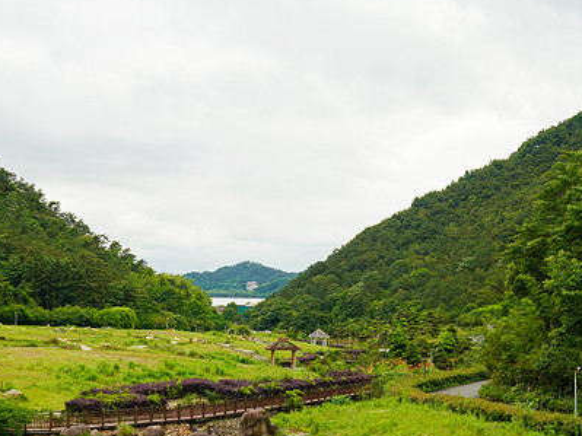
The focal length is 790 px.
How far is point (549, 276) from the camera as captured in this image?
108 feet

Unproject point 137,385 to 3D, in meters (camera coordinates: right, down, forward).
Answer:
(-7.55, 8.28, 37.95)

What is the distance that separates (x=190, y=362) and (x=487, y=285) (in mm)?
31599

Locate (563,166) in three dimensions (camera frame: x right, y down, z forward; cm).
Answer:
(1210, -215, 3667)

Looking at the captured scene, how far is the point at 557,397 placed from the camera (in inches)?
1188

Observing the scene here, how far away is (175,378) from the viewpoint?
41220mm

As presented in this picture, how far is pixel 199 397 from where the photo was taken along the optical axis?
3846cm

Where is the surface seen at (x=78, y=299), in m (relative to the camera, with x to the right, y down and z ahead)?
(-20.31, 7.88, 73.78)

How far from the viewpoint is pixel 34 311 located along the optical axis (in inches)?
2514

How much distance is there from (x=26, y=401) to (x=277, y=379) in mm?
14446

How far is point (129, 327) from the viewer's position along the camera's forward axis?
70.4 meters

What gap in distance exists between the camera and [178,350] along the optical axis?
55.0 meters

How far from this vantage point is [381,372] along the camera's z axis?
49.4 metres

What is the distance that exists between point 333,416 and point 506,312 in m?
9.68

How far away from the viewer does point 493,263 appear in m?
76.6

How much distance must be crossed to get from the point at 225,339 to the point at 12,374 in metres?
31.0
